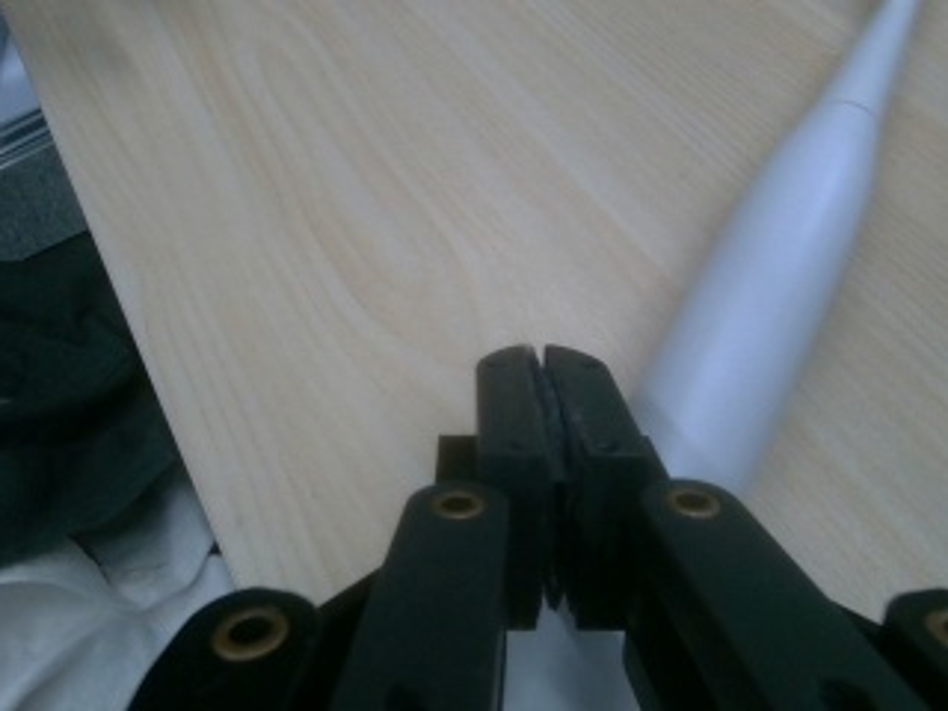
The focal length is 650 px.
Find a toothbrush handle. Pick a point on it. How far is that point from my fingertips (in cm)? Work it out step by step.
Where the fingertips would meet: pixel (526, 392), depth ~ 11.2 cm
Toothbrush handle: pixel (783, 268), depth ~ 13.5 cm
Forward = object depth - fingertip depth = 13.5 - 11.2 = 2.3 cm
Right of the fingertips ~ 5.6 cm
Down from the fingertips ~ -2.5 cm
Distance = sqrt(forward**2 + right**2 + down**2) = sqrt(2.3**2 + 5.6**2 + (-2.5)**2) = 6.5 cm
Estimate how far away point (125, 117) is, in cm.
18.7
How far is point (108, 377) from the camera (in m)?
0.237
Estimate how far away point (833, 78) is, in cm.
16.5
